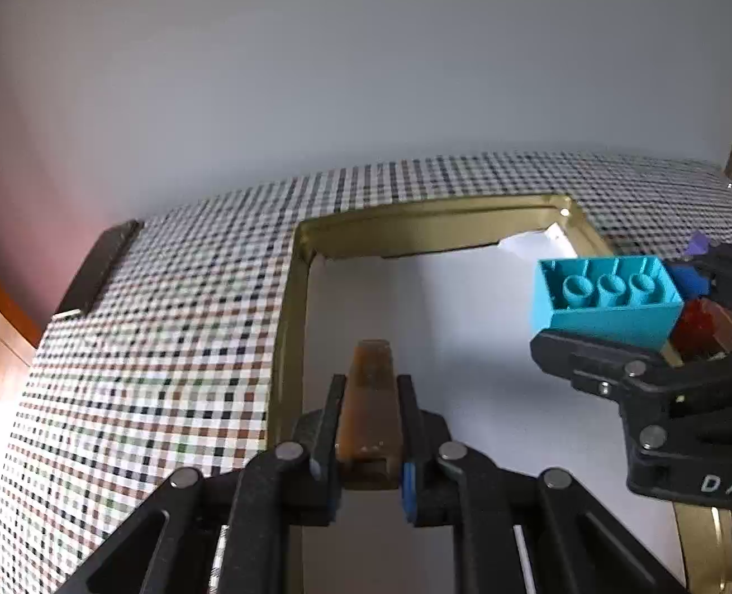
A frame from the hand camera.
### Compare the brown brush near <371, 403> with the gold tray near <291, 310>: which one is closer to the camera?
the brown brush

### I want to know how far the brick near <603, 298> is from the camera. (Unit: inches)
4.8in

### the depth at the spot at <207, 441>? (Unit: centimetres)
18.3cm

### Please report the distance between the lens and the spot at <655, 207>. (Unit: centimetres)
27.4cm

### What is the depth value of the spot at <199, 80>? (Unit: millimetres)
272mm

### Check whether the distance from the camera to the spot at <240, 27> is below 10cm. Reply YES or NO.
NO

